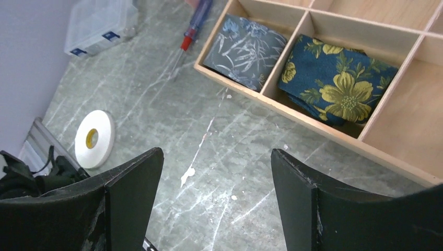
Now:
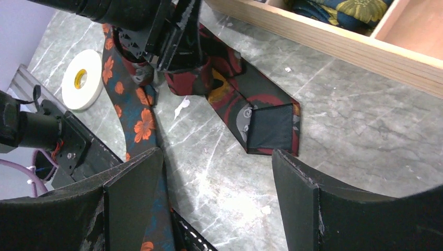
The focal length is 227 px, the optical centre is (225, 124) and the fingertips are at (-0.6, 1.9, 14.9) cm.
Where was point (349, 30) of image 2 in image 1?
[339, 128]
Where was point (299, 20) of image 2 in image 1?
[292, 114]
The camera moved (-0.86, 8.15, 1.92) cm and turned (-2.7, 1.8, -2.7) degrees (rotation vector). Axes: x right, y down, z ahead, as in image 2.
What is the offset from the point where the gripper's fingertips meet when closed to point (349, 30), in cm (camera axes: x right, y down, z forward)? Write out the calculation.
Same point in image 1: (339, 128)
Lens distortion: small
Without the rotation = (339, 128) rotated by (2.7, -1.8, 2.7) degrees = (330, 122)
Parallax in y = 122 - 30 = 92 px
Pixels from centre = 122 - 124 = -2 px
Depth = (focal length * move down - pixels from centre * move ahead) / parallax = (227 * 8.15 - (-2) * 1.92) / 92 = (1850.05 - (-3.84)) / 92 = 1853.89 / 92 = 20.2 cm
Right of the camera = (x - centre x) * depth / focal length = (349 - 225) * 20.2 / 227 = 11.0 cm
Down from the camera = (y - centre y) * depth / focal length = (30 - 124) * 20.2 / 227 = -8.4 cm
Offset = (right, down, depth) - fingertips = (11.0, -8.4, 20.2) - (-0.6, 1.9, 14.9) = (11.6, -10.3, 5.3) cm
If I closed now, would that point be between the fingertips? no
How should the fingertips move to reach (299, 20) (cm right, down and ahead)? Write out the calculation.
Same point in image 1: (292, 114)
Lens distortion: small
Without the rotation = (292, 114) rotated by (2.7, -1.8, 2.7) degrees = (285, 106)
Parallax in y = 106 - 20 = 86 px
Pixels from centre = 106 - 124 = -18 px
Depth = (focal length * move down - pixels from centre * move ahead) / parallax = (227 * 8.15 - (-18) * 1.92) / 86 = (1850.05 - (-34.56)) / 86 = 1884.61 / 86 = 21.9 cm
Right of the camera = (x - centre x) * depth / focal length = (299 - 225) * 21.9 / 227 = 7.1 cm
Down from the camera = (y - centre y) * depth / focal length = (20 - 124) * 21.9 / 227 = -10.0 cm
Offset = (right, down, depth) - fingertips = (7.1, -10.0, 21.9) - (-0.6, 1.9, 14.9) = (7.7, -11.9, 7.0) cm
If I closed now, would that point be between the fingertips? no
